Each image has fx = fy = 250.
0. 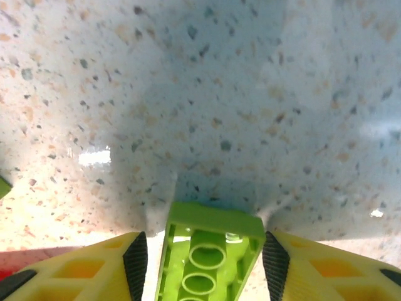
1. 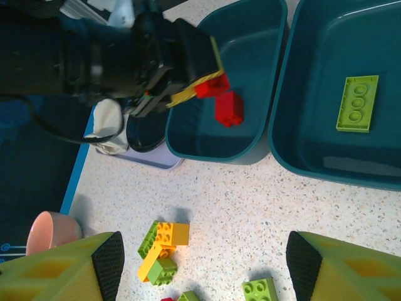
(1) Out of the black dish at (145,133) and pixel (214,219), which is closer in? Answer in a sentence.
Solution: The nearer to the camera, of the black dish at (145,133) and pixel (214,219), is pixel (214,219).
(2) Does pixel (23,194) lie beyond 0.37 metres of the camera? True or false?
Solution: True
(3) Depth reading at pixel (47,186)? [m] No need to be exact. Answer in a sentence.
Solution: Relative to the camera, pixel (47,186) sits at a depth of 0.65 metres.
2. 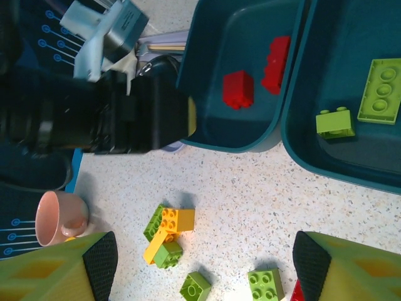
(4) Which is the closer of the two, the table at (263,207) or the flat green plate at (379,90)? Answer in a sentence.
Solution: Between the table at (263,207) and the flat green plate at (379,90), the lens is nearest to the flat green plate.
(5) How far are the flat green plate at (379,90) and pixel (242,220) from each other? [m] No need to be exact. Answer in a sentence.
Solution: The real-world distance between the flat green plate at (379,90) and pixel (242,220) is approximately 0.21 metres.
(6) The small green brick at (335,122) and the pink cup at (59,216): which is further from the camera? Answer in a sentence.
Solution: Given the small green brick at (335,122) and the pink cup at (59,216), the farther one from the lens is the pink cup.
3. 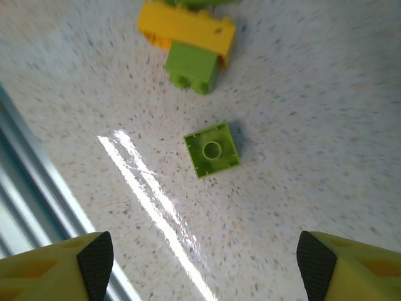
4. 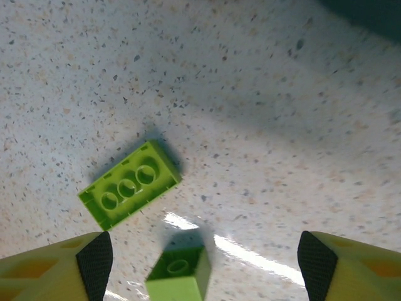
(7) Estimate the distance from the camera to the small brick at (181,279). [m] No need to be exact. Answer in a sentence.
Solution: The image puts the small brick at (181,279) at a depth of 0.13 metres.
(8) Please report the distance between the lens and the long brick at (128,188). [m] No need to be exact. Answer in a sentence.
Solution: From the viewpoint of this photo, the long brick at (128,188) is 0.16 metres away.
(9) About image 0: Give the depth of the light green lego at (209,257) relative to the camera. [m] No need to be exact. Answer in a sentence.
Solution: Looking through the camera, the light green lego at (209,257) is about 0.09 metres away.
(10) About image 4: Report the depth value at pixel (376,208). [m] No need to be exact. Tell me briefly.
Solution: The distance between the lens and pixel (376,208) is 0.14 metres.
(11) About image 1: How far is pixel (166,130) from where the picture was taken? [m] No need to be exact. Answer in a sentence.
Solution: From where the picture was taken, pixel (166,130) is about 0.38 metres away.
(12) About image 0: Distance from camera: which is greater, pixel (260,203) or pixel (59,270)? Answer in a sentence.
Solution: Of pixel (260,203) and pixel (59,270), the camera is farther from pixel (260,203).
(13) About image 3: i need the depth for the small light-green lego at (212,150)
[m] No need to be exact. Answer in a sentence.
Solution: The small light-green lego at (212,150) sits 0.17 metres from the camera.
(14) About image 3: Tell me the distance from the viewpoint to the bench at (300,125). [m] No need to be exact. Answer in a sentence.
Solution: The image puts the bench at (300,125) at a depth of 0.18 metres.
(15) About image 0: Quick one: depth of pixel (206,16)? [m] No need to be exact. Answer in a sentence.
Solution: As far as I can tell, pixel (206,16) is 0.06 metres from the camera.
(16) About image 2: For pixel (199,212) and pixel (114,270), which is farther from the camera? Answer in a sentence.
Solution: Of the pair pixel (199,212) and pixel (114,270), the one farther out is pixel (199,212).
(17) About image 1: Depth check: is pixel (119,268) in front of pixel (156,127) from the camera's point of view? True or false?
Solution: True
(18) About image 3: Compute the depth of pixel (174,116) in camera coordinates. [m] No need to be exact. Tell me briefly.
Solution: The range from the camera to pixel (174,116) is 0.19 metres.
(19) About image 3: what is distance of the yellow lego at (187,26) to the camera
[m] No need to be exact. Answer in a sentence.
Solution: The yellow lego at (187,26) appears at a camera distance of 0.16 metres.
